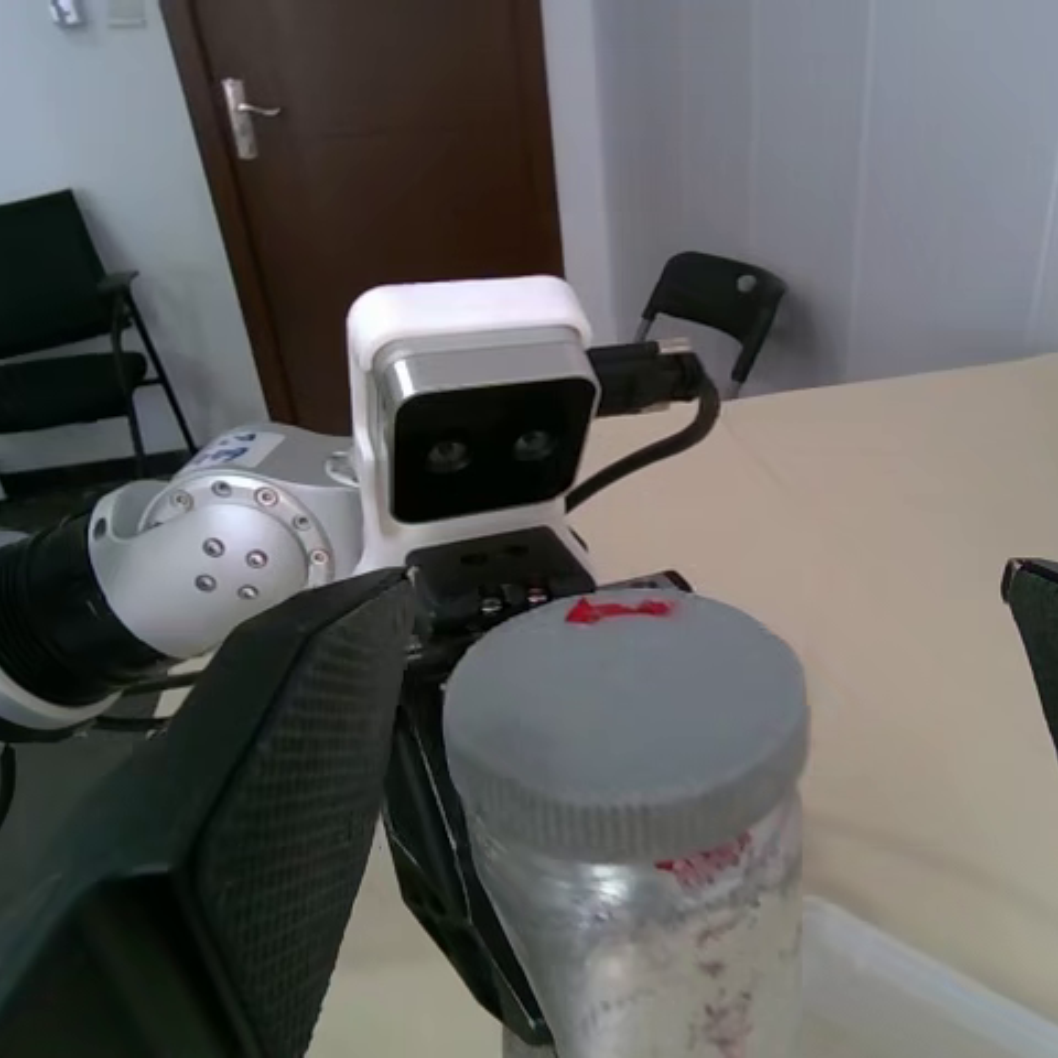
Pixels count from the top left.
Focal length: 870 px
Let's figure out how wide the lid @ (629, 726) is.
It's about 4.3 centimetres across.
